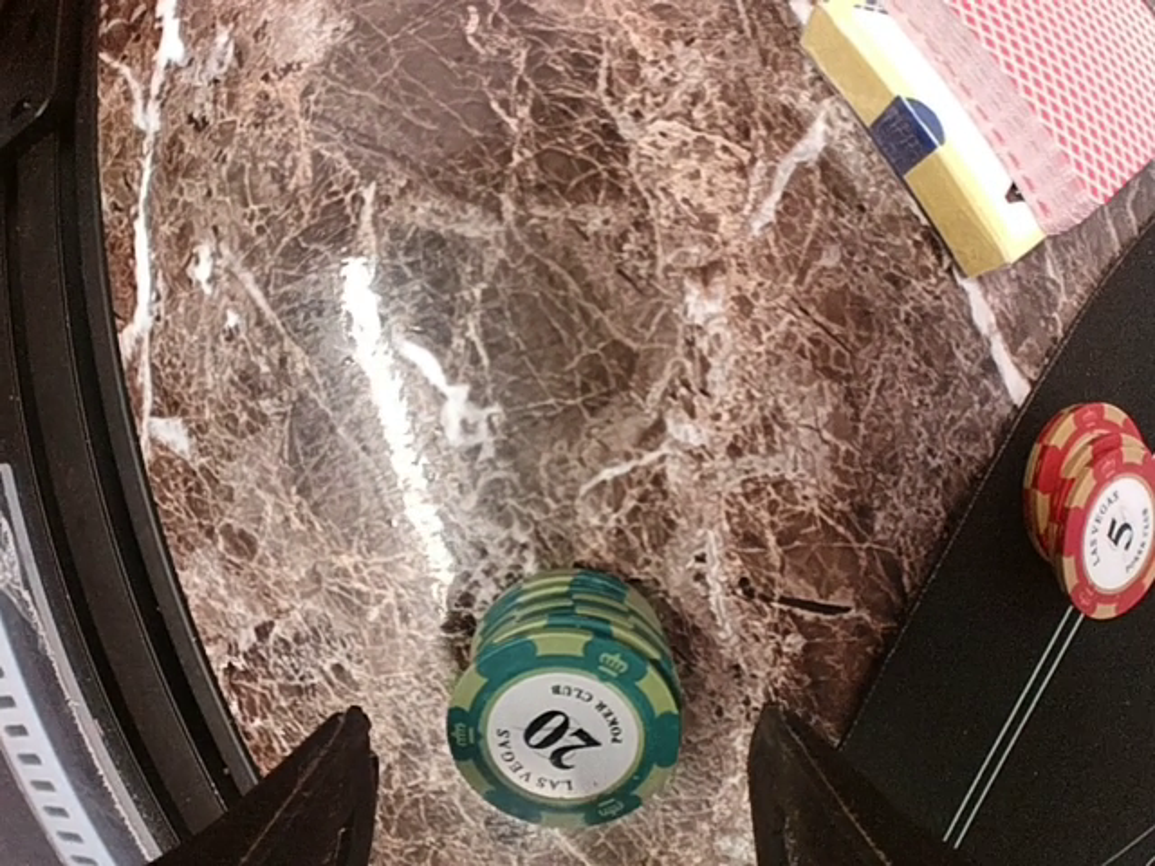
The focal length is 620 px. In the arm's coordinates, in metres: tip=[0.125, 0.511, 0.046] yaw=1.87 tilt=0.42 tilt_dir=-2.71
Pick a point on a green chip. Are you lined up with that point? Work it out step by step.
Green chip: pixel (563, 726)
Where the gripper would land: (563, 744)
Gap right in the image ≈ 0.000 m
Gap up in the image ≈ 0.003 m
Image right, in the arm's axes = (cos(yaw), sin(yaw)) = (cos(1.87), sin(1.87)) = (-0.295, 0.956)
Image up, in the arm's axes = (-sin(yaw), cos(yaw)) = (-0.956, -0.295)
Move = gap right × image right + gap up × image up = 0.000 × (-0.295, 0.956) + 0.003 × (-0.956, -0.295) = (-0.003, -0.001) m
Target = tip + move = (0.125, 0.511) + (-0.003, -0.001) = (0.122, 0.510) m
Length of the move = √((-0.003)² + (-0.001)²) = 0.003 m
Lined up (within 0.02 m)? 0.003 < 0.02, so yes
